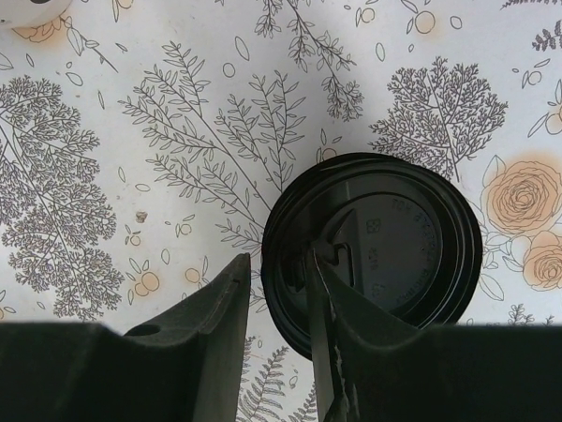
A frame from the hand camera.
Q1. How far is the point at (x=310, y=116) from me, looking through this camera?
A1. Estimated at 17.6cm.

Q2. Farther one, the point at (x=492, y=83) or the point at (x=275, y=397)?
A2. Probably the point at (x=275, y=397).

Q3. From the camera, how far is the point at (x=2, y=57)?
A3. 17.4cm, roughly.

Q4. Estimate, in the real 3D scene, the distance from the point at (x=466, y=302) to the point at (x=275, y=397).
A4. About 12.3cm apart.

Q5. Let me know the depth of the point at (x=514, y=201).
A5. That's 18.4cm.

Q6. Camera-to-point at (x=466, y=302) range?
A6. 17.6cm or so.

